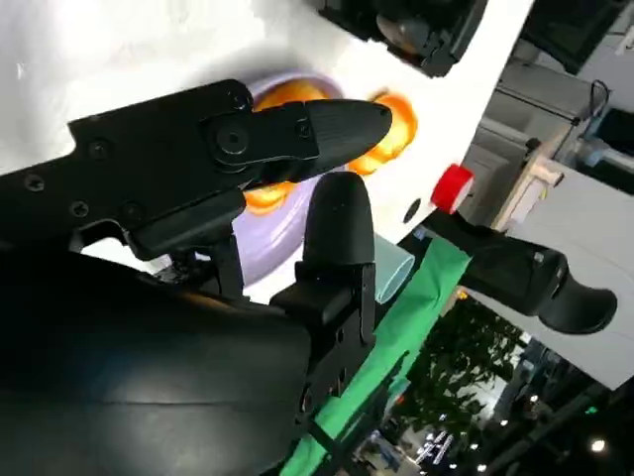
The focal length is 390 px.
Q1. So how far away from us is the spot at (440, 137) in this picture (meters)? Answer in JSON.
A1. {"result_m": 0.623}

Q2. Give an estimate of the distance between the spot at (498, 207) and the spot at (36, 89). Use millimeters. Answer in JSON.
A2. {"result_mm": 2106}

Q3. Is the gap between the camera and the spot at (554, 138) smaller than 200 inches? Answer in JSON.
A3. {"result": true}

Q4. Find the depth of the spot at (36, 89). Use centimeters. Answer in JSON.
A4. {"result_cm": 16.5}

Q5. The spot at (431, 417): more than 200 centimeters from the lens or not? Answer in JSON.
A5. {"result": true}

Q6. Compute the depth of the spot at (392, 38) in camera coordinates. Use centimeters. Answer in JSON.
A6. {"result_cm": 20.5}

